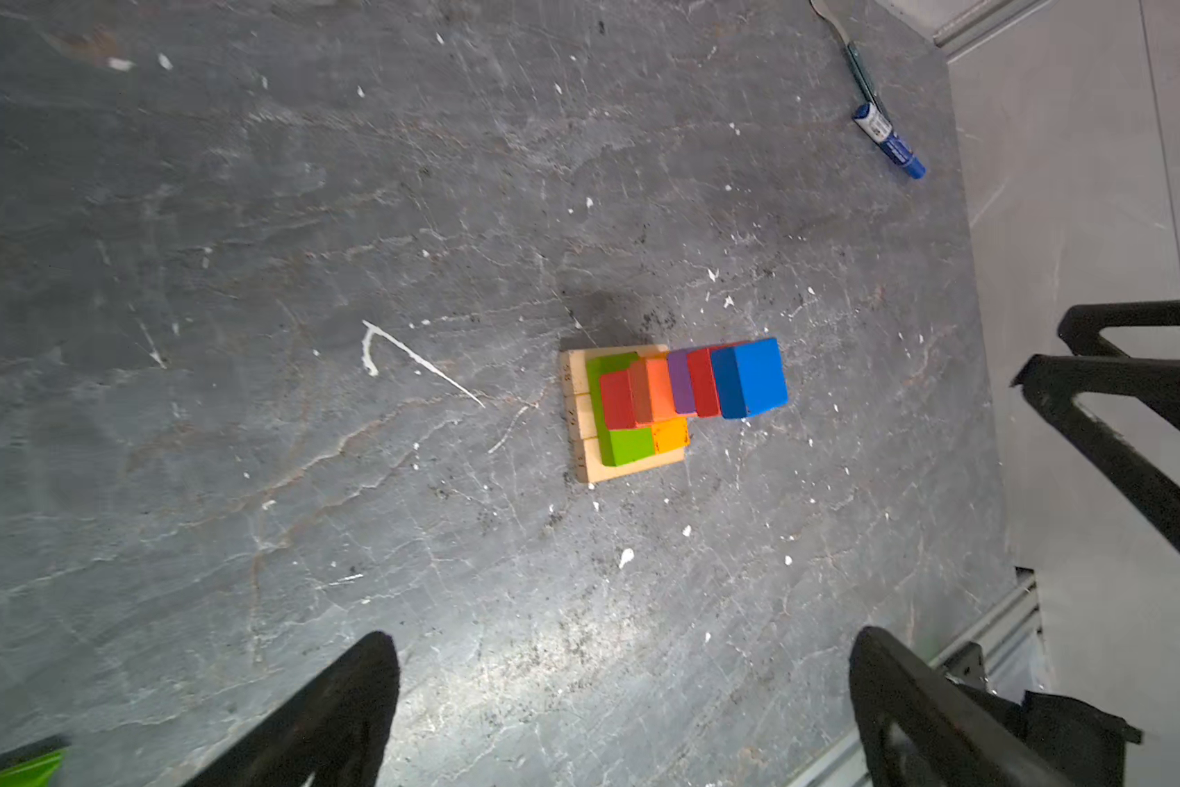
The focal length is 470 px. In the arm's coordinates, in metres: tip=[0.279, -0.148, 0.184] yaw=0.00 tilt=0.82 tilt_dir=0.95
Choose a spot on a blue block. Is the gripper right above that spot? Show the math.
Blue block: at (749, 371)
Where the gripper would land: (444, 554)
Error right in the image ≈ 0.099 m
Error up in the image ≈ 0.078 m
Image right, in the arm's axes = (cos(yaw), sin(yaw)) = (cos(0.00), sin(0.00)) = (1.000, 0.000)
Image up, in the arm's axes = (-sin(yaw), cos(yaw)) = (0.000, 1.000)
Move = error right × image right + error up × image up = 0.099 × (1.000, 0.000) + 0.078 × (0.000, 1.000) = (0.099, 0.078) m
New position = tip + move = (0.279, -0.148) + (0.099, 0.078) = (0.378, -0.070) m
Length of the move = √(0.099² + 0.078²) = 0.126 m
Lined up (within 0.02 m)? 0.126 ≥ 0.02, so no
